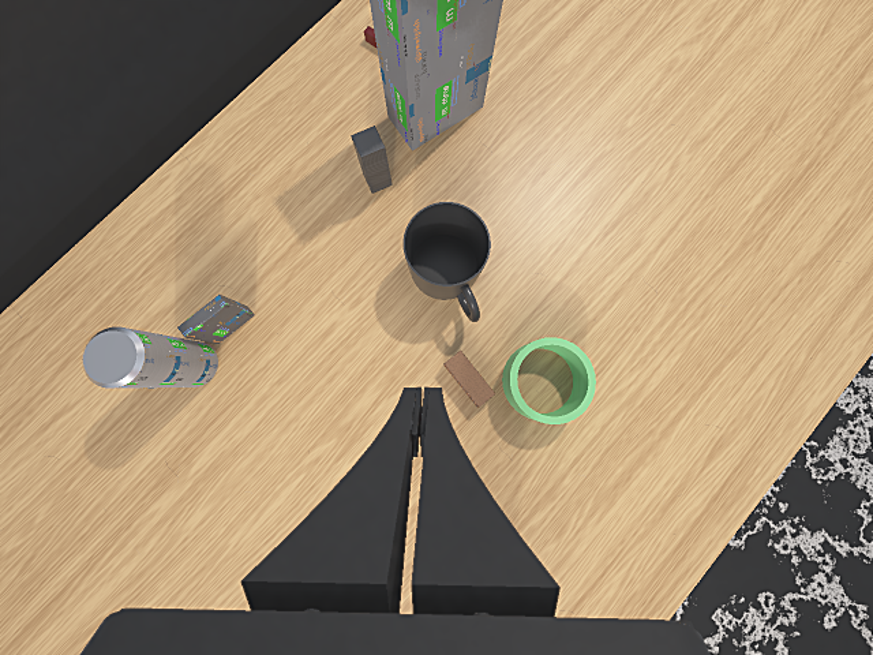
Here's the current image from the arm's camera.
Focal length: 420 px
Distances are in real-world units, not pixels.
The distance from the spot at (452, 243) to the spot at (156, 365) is 33.2 cm.
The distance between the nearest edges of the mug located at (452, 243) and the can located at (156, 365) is 24.1 cm.
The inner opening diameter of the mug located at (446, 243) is 8.6 cm.
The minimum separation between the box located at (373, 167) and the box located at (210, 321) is 20.3 cm.
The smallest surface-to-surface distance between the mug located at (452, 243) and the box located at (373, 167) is 7.7 cm.
